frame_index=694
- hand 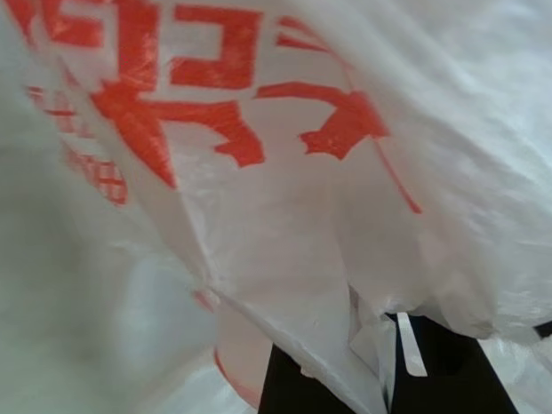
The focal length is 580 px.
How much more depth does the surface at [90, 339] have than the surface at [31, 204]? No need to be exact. 11 centimetres
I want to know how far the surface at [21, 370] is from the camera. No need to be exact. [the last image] 85 centimetres
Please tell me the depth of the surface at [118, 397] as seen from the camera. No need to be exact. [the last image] 93 centimetres
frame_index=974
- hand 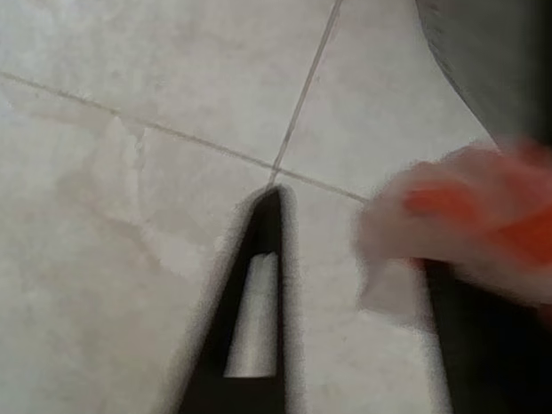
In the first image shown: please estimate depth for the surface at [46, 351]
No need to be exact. 85 centimetres
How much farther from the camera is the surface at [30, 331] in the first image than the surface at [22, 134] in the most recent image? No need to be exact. 44 centimetres
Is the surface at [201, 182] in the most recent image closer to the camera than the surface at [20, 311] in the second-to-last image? Yes
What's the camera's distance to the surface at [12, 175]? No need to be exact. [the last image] 40 centimetres
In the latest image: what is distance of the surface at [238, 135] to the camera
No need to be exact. 37 centimetres
